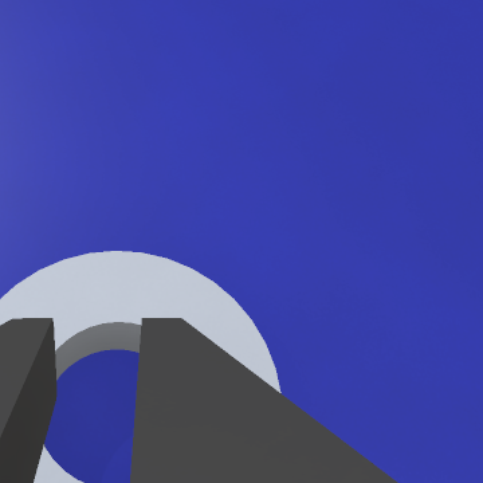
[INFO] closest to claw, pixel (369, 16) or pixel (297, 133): pixel (297, 133)
